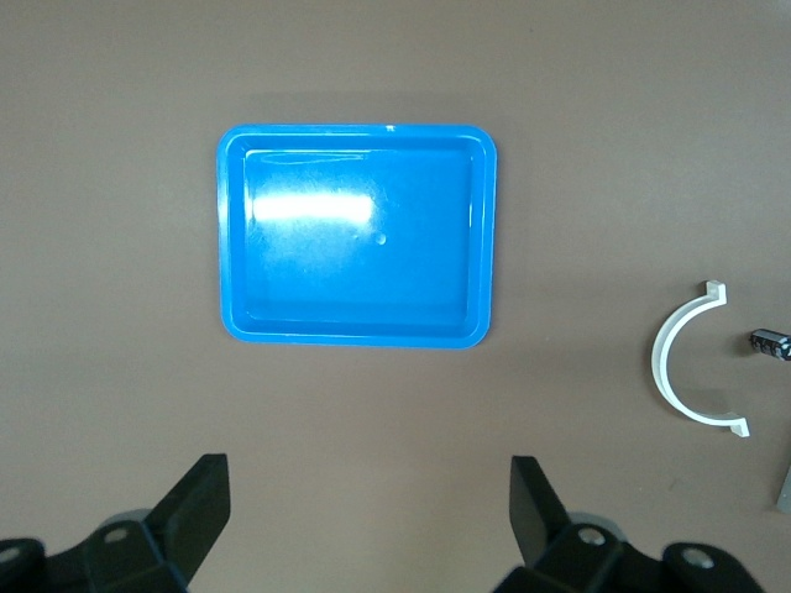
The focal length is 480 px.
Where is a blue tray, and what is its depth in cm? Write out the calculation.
Position in the image: (359, 227)
Edge pixels: (219, 236), (492, 236)
Span in pixels = 492 - 219 = 273 px
True span ≈ 33.1 cm
Depth = focal length * true span / span in pixels = 480 * 33.1 / 273 = 58.2 cm
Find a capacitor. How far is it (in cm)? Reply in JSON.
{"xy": [770, 342], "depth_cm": 55.3}
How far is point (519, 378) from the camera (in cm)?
61.7
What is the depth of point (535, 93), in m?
0.568
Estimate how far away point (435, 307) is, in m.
0.609
